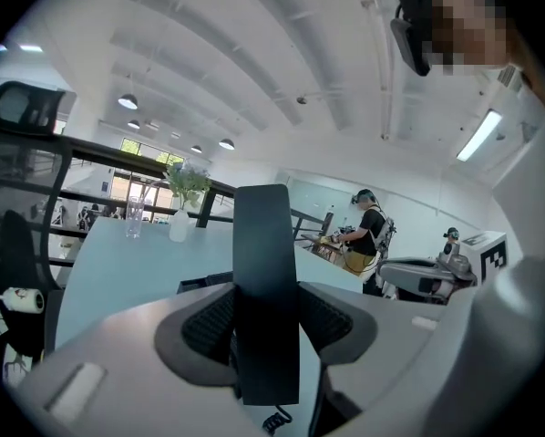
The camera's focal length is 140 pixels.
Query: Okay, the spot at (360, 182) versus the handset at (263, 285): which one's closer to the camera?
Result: The handset at (263, 285)
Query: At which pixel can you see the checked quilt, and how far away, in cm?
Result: Checked quilt not visible
